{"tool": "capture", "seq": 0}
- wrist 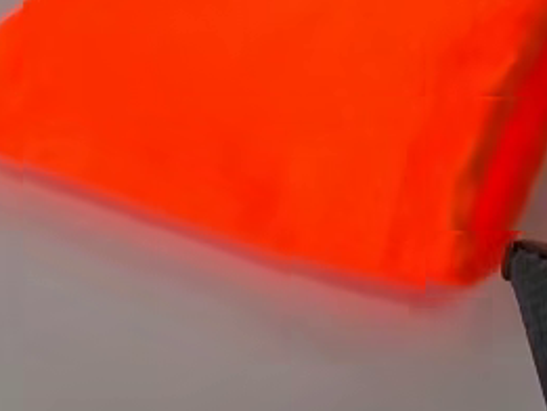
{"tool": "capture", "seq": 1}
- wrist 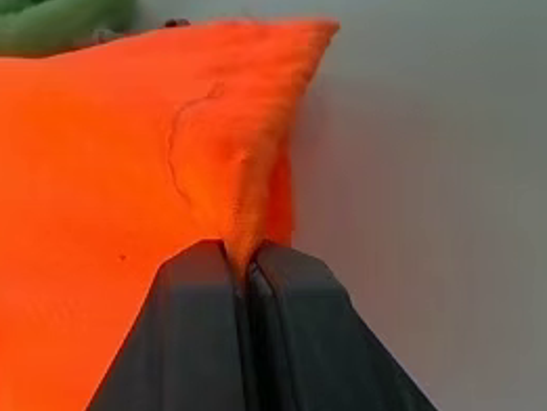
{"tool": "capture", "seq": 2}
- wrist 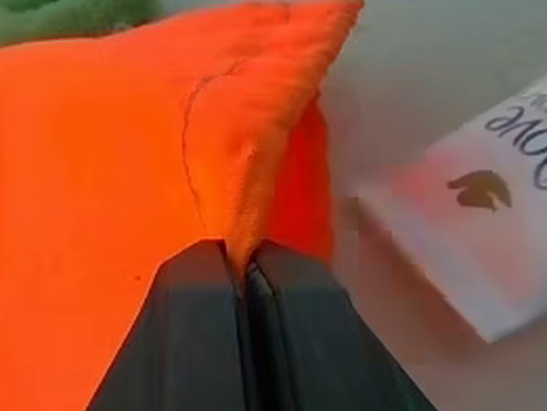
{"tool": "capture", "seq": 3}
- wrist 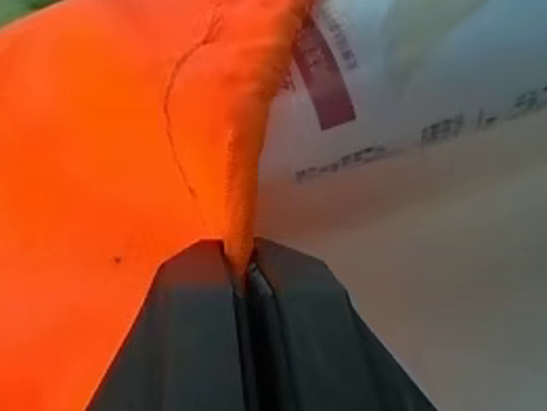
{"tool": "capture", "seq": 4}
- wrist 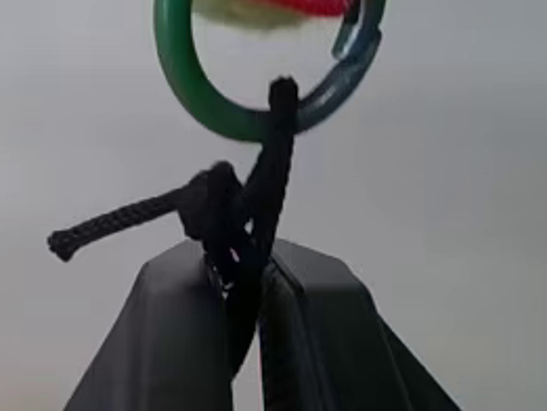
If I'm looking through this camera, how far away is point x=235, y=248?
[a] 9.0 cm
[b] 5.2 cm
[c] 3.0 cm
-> a
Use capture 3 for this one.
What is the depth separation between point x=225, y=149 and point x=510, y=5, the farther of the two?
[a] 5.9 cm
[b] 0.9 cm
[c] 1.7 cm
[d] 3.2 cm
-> d
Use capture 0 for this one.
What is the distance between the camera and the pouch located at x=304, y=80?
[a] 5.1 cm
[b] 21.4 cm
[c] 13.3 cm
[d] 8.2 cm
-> b
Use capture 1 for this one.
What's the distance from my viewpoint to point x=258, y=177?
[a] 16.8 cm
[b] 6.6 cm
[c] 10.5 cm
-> c
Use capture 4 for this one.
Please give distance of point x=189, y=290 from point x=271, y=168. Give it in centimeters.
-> 1.4 cm.
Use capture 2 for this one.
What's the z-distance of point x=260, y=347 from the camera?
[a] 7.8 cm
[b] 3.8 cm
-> a
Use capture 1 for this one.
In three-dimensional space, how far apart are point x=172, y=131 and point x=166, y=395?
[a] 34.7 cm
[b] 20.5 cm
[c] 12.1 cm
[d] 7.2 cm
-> d
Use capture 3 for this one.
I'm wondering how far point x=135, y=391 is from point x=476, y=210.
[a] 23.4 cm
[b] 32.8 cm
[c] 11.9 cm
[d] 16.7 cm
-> c
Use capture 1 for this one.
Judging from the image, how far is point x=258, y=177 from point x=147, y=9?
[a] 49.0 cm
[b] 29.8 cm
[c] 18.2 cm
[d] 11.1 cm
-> c
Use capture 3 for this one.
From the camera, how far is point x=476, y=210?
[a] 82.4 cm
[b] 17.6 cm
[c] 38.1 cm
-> b
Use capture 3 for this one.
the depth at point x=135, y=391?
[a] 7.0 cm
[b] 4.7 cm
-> a
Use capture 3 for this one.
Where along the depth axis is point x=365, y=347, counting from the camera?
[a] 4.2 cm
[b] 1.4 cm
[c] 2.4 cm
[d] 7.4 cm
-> d
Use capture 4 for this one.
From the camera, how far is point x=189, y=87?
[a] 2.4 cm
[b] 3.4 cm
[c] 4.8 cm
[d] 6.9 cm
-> d
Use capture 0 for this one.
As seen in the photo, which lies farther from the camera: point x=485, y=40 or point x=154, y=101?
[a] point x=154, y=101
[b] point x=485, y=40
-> a
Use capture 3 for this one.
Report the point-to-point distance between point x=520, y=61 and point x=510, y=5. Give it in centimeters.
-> 1.0 cm.
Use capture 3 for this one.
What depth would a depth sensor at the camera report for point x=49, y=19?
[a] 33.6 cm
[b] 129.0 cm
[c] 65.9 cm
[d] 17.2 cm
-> d
